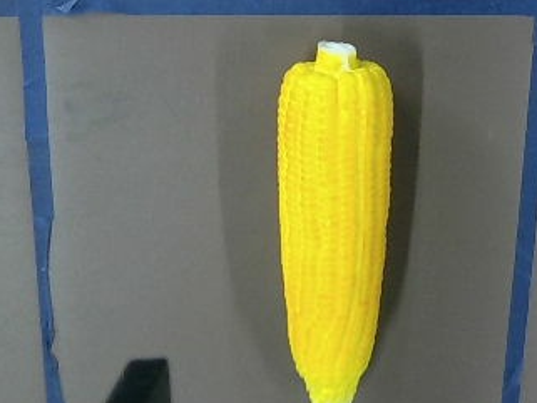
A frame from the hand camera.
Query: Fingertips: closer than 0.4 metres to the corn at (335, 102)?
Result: yes
